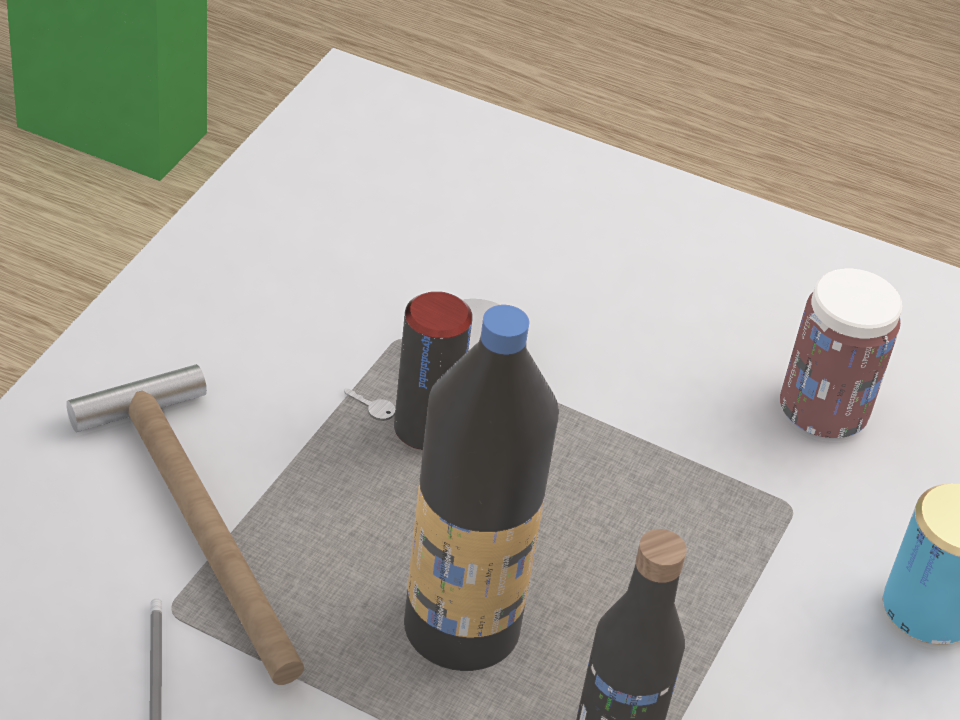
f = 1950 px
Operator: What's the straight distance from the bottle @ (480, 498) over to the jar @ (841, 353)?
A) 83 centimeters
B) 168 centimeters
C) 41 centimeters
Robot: C) 41 centimeters
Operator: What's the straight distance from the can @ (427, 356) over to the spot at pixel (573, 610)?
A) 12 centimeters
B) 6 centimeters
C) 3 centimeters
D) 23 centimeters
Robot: D) 23 centimeters
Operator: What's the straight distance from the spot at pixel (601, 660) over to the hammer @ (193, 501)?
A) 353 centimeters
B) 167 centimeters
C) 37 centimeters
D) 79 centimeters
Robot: C) 37 centimeters
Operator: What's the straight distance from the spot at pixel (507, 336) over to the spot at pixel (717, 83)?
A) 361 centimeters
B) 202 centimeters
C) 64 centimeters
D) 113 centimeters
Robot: B) 202 centimeters
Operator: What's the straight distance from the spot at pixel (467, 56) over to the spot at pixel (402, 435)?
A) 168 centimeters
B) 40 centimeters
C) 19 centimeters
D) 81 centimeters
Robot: A) 168 centimeters
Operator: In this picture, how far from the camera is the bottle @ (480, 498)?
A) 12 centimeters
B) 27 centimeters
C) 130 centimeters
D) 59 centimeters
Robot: C) 130 centimeters
